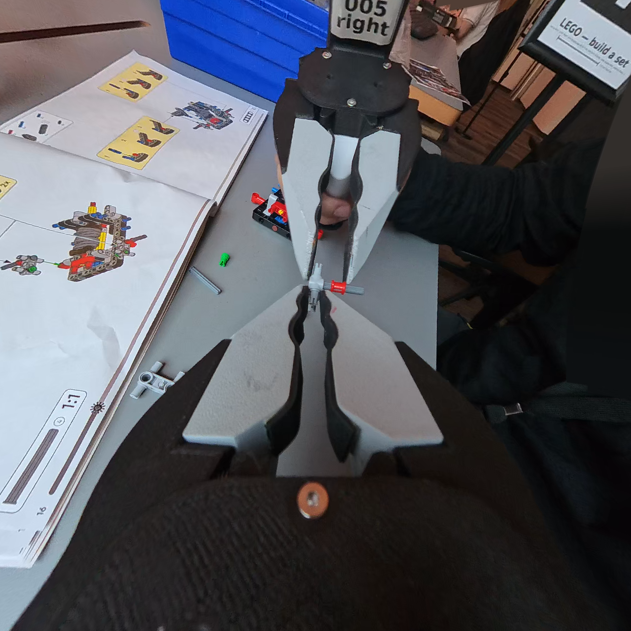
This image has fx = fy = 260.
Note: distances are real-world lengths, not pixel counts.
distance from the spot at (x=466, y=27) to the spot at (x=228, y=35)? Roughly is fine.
roughly 111 in

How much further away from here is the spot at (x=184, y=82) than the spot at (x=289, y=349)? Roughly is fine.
I'd say 11 in.

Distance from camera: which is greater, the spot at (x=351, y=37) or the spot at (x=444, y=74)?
The spot at (x=444, y=74), I'd say.

